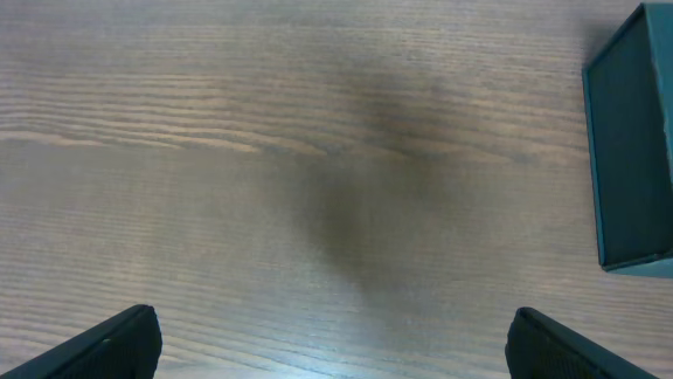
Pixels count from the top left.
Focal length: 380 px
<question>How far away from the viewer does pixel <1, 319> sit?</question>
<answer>approx. 312 mm</answer>
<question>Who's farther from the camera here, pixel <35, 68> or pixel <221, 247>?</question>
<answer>pixel <35, 68></answer>
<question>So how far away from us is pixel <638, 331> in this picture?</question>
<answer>approx. 278 mm</answer>
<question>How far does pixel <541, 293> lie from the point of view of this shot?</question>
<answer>approx. 291 mm</answer>
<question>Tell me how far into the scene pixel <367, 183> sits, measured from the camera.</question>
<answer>approx. 329 mm</answer>
